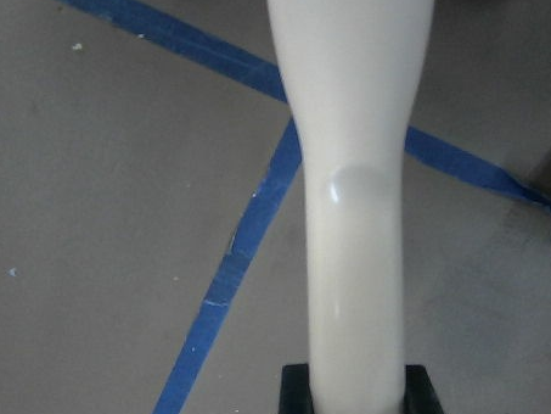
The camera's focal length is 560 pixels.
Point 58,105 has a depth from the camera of 19.0 centimetres.
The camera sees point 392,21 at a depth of 12.1 centimetres.
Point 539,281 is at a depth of 21.4 centimetres.
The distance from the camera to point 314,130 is 12.9 centimetres.
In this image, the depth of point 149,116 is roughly 19.1 centimetres.
